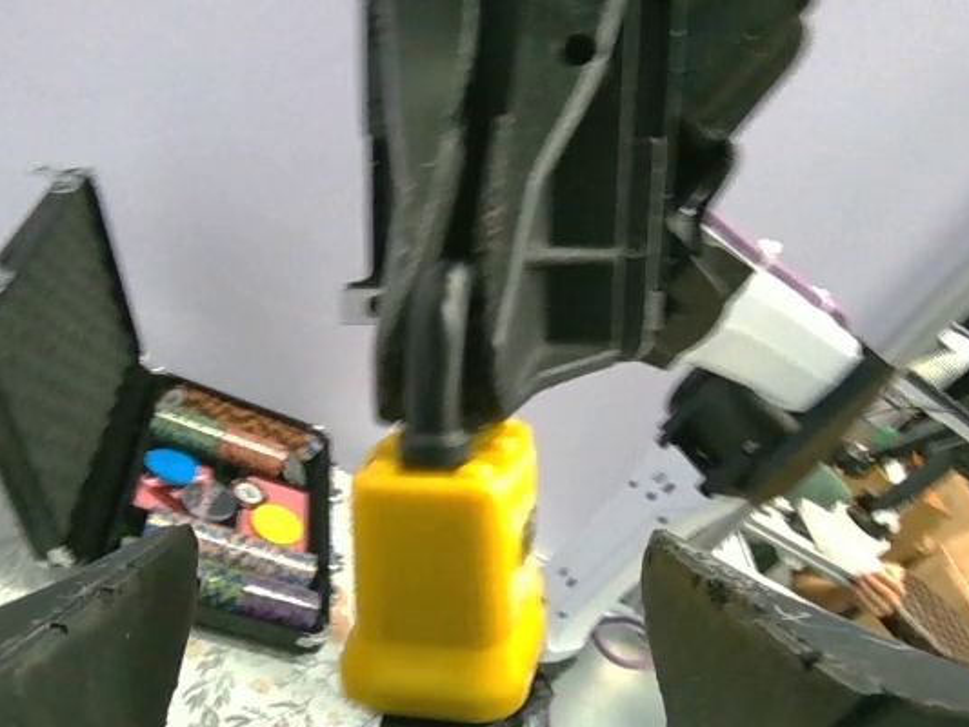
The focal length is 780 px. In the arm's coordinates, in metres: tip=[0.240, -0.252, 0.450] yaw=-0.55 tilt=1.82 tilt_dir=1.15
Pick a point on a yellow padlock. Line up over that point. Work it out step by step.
Yellow padlock: pixel (444, 564)
Spot straight below the gripper: (412, 542)
Gap right in the image: about -0.008 m, after correcting for the viewing angle (in raw pixels, the point is right of the landing spot)
Gap up in the image: about -0.034 m
Image right, in the arm's axes = (cos(yaw), sin(yaw)) = (cos(-0.55), sin(-0.55)) = (0.853, -0.523)
Image up, in the arm's axes = (-sin(yaw), cos(yaw)) = (0.523, 0.853)
Move = gap right * image right + gap up * image up = -0.008 * (0.853, -0.523) + (-0.034) * (0.523, 0.853) = (-0.025, -0.025) m
Target = tip + move = (0.240, -0.252) + (-0.025, -0.025) = (0.215, -0.277) m
Distance to move = sqrt((-0.025)^2 + (-0.025)^2) = 0.035 m
Lined up already (within 0.02 m)? 0.035 >= 0.02, so no
